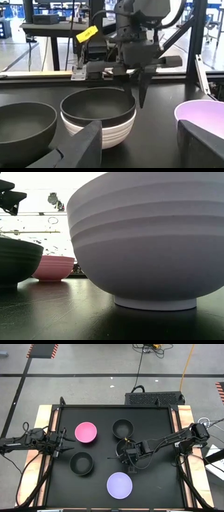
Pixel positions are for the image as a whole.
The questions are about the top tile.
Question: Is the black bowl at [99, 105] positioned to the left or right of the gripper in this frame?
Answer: Left.

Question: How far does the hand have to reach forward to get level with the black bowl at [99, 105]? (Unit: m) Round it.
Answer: Roughly 0.38 m.

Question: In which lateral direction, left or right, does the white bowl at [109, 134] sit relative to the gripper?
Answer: Left.

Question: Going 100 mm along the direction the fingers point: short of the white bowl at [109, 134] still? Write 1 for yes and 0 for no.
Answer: 1

